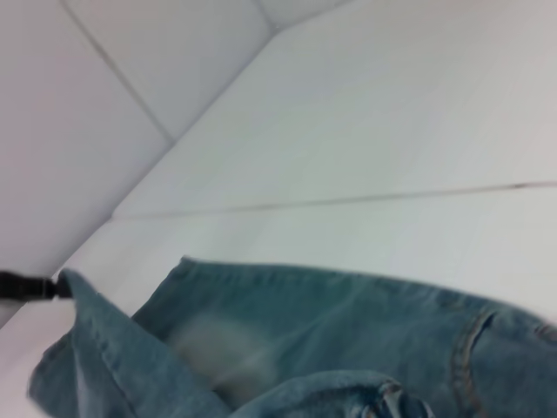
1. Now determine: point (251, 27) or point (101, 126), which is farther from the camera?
I'd go with point (251, 27).
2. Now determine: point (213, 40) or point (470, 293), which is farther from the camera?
I'd go with point (213, 40).
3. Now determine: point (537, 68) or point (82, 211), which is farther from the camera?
I'd go with point (82, 211).
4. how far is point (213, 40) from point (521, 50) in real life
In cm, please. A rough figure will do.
68 cm
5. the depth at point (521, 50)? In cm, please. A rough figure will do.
Maybe 54 cm.
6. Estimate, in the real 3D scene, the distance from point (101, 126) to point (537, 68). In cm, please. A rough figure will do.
Just about 69 cm.
